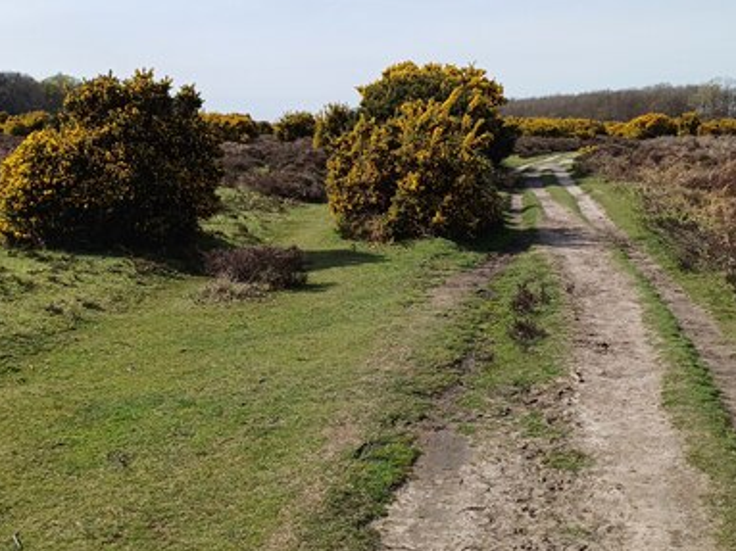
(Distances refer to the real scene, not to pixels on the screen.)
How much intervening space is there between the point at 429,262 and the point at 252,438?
1175 cm

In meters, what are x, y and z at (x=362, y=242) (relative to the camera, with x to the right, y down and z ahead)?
(-0.17, -1.01, 24.58)

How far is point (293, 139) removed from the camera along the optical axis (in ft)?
216

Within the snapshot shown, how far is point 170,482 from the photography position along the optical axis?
8387mm

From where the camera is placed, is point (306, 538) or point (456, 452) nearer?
point (306, 538)

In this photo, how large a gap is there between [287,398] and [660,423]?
4.87 m

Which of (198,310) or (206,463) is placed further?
(198,310)

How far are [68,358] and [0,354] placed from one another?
0.97 metres

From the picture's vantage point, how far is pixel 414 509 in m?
7.88

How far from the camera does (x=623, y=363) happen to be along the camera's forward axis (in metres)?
12.2

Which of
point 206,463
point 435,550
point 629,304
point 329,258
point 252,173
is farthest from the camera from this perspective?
point 252,173

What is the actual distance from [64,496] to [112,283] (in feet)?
32.5

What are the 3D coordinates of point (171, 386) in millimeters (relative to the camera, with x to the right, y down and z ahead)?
(-2811, 1601, 11398)

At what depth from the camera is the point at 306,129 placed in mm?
68193

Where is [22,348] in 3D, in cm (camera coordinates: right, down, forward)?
(-555, 117, 1280)

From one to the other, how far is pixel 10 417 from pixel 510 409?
21.1 ft

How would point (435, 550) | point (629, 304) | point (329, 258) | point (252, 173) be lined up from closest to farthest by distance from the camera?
point (435, 550) < point (629, 304) < point (329, 258) < point (252, 173)

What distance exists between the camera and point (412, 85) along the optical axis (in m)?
34.0

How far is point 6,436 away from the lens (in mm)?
9496

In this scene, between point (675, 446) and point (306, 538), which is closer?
point (306, 538)

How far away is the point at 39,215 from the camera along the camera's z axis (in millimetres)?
19970

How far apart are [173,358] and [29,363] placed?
2.15 metres

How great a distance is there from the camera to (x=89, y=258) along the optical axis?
19.4 metres
